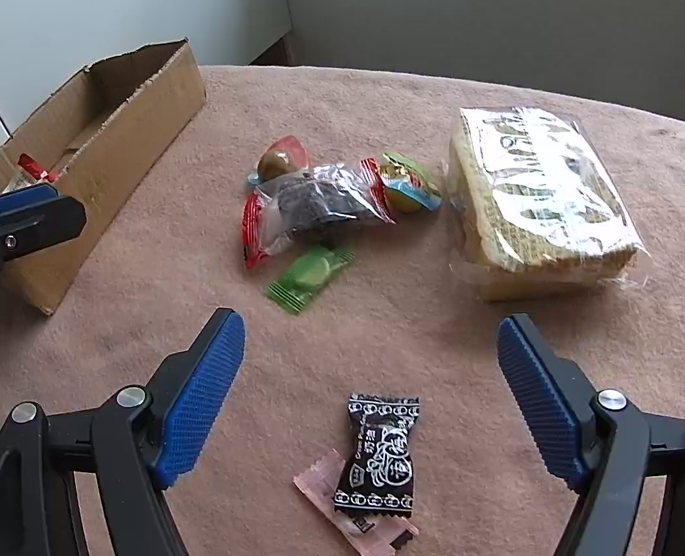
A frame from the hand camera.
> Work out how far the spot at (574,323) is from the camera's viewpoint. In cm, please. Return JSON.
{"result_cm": 16.7}
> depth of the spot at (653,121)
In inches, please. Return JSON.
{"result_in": 9.0}
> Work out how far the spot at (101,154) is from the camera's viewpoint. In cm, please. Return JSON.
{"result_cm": 23.2}
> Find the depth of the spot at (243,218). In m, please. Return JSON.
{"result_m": 0.229}
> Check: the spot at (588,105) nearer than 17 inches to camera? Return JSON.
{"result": true}
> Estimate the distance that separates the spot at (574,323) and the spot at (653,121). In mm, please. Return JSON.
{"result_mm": 202}
